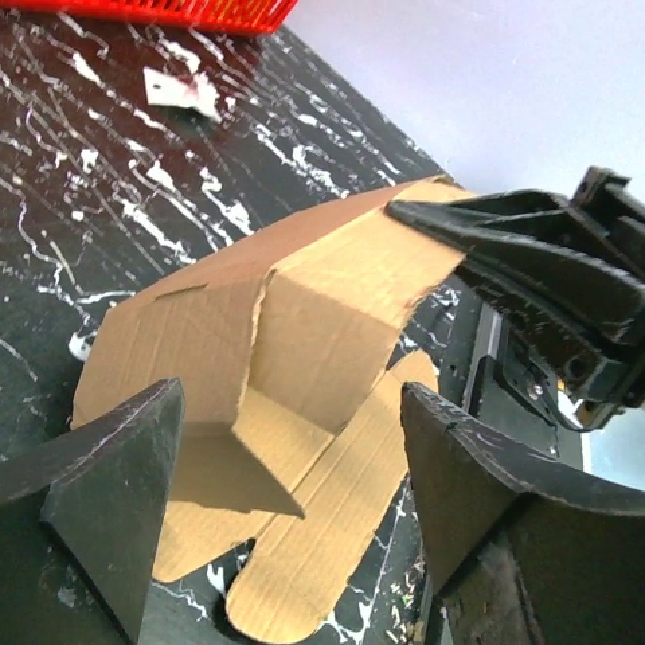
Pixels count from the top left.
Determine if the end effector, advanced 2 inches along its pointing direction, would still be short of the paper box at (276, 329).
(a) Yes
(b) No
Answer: (b)
